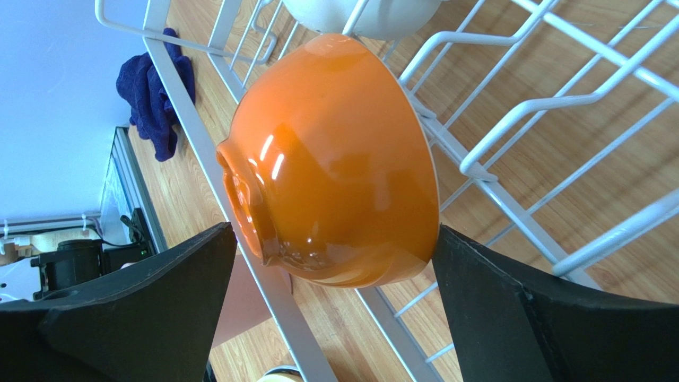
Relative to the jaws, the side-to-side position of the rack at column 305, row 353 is 1.2 cm to the left.
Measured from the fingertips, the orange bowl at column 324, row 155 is 4.8 cm away.
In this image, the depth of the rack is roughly 14.8 cm.
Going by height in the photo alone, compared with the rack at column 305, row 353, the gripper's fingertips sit higher.
